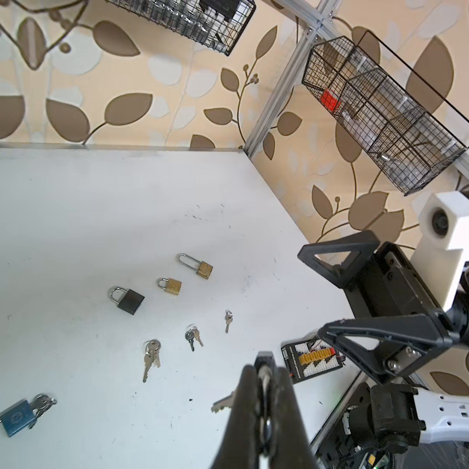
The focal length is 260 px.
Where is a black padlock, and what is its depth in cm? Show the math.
Location: (131, 300)
Endpoints: (109, 290), (138, 306)
Size in pixels = √((138 − 109)² + (306 − 290)²) = 33 px
Physical size ≈ 5.4 cm
Distance = focal length × physical size ÷ size in pixels = 260 × 5.4 ÷ 33 = 42.5 cm
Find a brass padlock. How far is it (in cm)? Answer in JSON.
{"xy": [172, 284], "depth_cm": 48.8}
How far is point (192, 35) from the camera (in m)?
0.403
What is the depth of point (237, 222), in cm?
69.0
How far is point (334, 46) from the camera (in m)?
0.687
